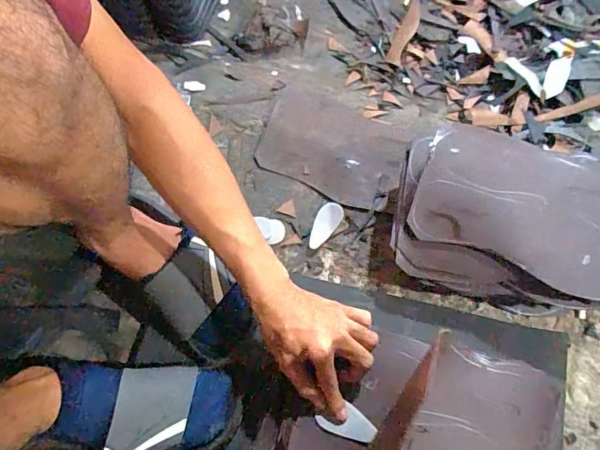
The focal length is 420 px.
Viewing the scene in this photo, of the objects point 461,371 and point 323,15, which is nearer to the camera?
point 461,371

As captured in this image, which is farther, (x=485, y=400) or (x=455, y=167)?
(x=455, y=167)

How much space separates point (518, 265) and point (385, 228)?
0.17 meters

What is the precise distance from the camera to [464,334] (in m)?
0.50

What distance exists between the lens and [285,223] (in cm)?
58.3

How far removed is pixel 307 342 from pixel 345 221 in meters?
0.21

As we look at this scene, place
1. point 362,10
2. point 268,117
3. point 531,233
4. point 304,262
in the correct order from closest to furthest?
point 531,233, point 304,262, point 268,117, point 362,10

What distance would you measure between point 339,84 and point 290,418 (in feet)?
1.73

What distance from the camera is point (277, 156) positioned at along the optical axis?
2.023 feet

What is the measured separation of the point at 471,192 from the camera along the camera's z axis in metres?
0.48

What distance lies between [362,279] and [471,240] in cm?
15.0

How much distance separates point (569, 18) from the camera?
0.68 meters

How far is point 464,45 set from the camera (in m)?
0.70

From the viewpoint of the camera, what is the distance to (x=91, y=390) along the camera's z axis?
464mm

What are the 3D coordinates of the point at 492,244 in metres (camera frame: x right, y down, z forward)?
(0.222, 0.022, 0.469)

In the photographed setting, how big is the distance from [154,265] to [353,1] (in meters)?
0.61

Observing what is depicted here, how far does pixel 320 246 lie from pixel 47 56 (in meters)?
0.43

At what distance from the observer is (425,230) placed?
0.49 meters

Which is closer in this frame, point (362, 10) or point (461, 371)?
point (461, 371)

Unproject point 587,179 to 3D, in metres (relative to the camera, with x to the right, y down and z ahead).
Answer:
(0.345, -0.055, 0.482)

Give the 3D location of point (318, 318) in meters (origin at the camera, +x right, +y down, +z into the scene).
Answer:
(0.019, 0.098, 0.436)

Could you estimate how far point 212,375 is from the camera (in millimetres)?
488

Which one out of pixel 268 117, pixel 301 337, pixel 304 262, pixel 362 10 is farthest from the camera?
pixel 362 10
